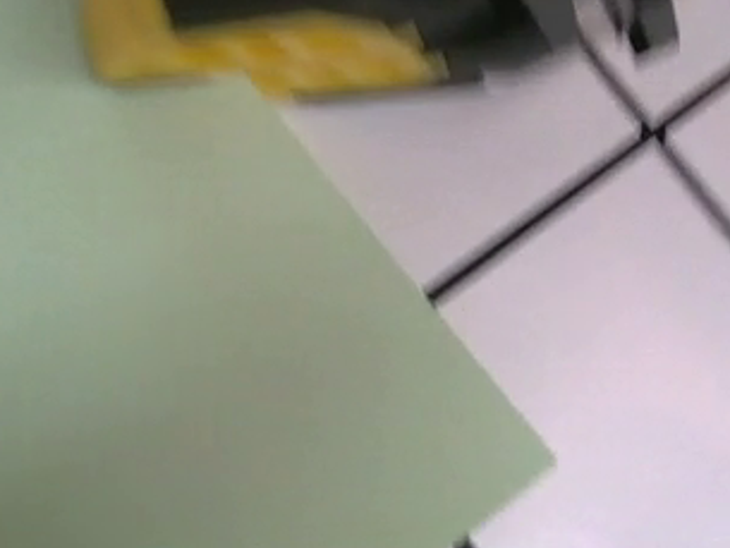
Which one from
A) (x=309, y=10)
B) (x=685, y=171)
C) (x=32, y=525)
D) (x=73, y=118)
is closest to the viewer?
(x=309, y=10)

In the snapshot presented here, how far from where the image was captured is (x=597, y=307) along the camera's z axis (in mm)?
205

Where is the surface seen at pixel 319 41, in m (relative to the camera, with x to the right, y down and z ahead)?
(-0.007, -0.039, 0.157)

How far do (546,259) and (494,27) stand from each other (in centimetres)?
6.4

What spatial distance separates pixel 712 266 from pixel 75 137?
142 mm

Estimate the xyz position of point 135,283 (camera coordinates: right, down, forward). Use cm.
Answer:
(-4.3, 0.2, 18.2)

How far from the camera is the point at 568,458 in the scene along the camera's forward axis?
19.3cm

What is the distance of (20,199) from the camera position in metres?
0.181

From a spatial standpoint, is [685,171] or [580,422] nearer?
[580,422]

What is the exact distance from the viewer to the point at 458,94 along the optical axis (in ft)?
0.698

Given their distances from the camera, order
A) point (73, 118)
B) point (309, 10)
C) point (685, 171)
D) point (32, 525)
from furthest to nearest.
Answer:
point (685, 171) > point (73, 118) > point (32, 525) > point (309, 10)

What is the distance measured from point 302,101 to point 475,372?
0.221ft

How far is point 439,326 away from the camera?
194 mm

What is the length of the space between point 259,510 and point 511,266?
0.240ft

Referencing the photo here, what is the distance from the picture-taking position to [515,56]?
0.164 metres

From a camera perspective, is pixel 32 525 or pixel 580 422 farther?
pixel 580 422

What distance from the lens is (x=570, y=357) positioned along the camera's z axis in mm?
200

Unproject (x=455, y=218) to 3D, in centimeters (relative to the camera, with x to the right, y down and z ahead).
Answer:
(2.0, -1.2, 20.3)

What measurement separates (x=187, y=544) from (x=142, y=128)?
0.264ft

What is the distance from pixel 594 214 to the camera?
21.2 centimetres

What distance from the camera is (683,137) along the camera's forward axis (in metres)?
0.225

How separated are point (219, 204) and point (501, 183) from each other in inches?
2.44

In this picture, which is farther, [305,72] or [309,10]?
[305,72]
